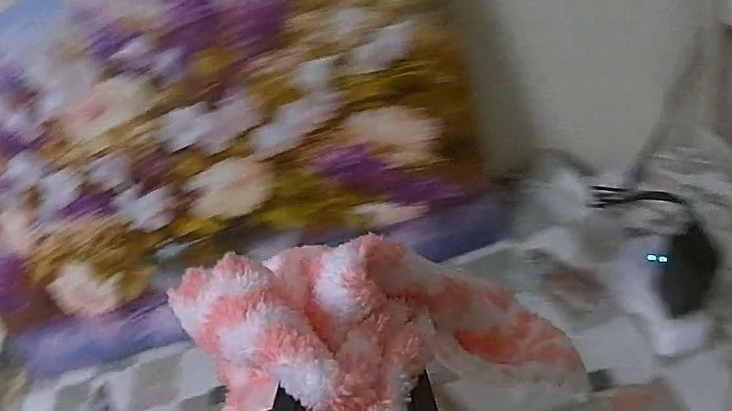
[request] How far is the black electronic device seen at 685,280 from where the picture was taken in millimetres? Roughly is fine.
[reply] 314
